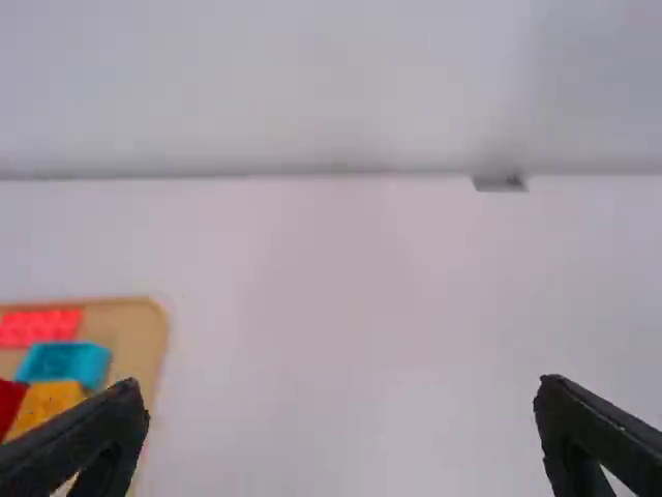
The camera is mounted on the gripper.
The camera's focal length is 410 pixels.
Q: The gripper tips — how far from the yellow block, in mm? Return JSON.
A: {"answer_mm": 289}
